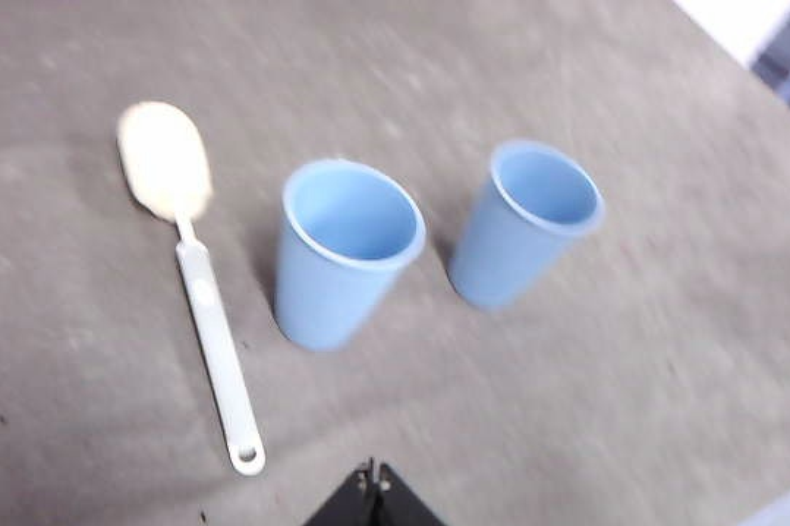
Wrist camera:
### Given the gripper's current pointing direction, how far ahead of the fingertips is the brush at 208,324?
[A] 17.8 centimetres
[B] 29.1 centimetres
B

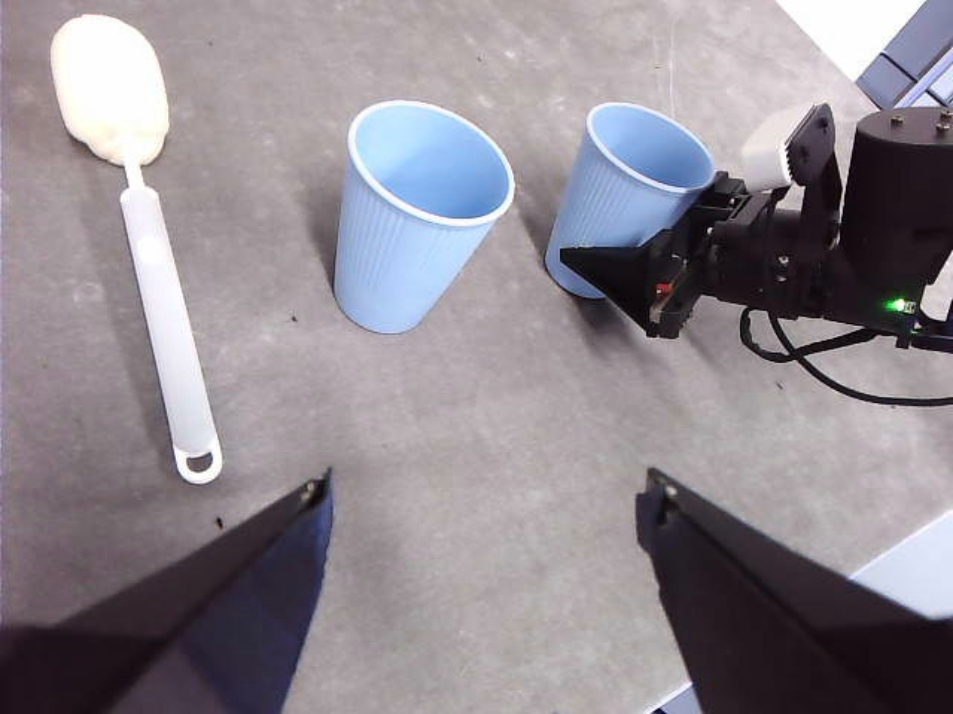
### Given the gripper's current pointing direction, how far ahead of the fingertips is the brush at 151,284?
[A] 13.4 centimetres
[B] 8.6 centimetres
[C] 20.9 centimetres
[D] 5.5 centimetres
C

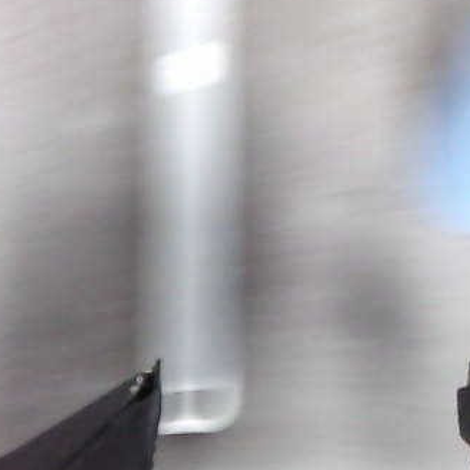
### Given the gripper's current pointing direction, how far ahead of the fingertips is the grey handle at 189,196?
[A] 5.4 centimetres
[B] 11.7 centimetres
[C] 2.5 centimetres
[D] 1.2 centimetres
B

